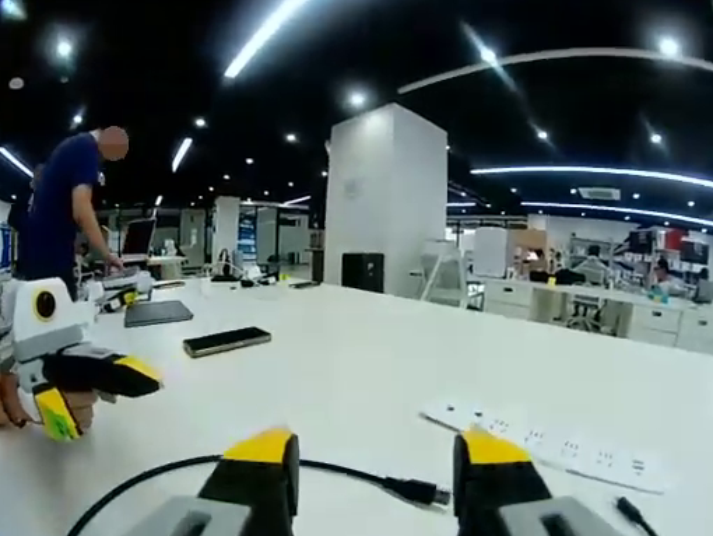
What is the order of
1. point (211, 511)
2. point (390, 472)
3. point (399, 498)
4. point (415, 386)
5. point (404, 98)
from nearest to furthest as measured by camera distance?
point (211, 511), point (399, 498), point (390, 472), point (415, 386), point (404, 98)

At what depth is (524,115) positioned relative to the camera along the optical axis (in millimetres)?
2731

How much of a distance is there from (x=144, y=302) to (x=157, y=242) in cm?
566.2

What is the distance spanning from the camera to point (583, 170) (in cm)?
336.0

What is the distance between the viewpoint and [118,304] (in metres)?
0.653

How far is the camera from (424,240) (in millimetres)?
3004

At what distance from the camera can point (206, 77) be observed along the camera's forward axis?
7.407ft

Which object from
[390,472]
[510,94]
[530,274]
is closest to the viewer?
[390,472]

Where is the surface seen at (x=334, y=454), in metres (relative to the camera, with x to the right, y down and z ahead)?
(-0.021, 0.164, 0.223)

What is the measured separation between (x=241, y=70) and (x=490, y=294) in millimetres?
2752

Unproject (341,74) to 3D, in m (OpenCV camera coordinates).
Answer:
(-0.171, -1.940, 2.492)

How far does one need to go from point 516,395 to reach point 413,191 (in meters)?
2.768

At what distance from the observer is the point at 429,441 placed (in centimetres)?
24.2

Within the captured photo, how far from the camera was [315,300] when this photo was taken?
3.202 ft

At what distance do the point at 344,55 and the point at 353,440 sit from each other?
9.397ft

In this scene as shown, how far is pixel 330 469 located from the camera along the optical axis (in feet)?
0.660

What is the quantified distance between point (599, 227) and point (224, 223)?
732.5cm

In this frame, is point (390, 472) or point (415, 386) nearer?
point (390, 472)

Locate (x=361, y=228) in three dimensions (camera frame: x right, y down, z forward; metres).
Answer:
(0.048, -0.397, 2.971)

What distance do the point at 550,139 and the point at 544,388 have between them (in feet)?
13.349

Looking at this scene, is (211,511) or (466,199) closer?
(211,511)

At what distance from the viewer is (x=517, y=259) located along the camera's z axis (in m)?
2.157

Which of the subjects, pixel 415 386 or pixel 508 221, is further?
pixel 508 221
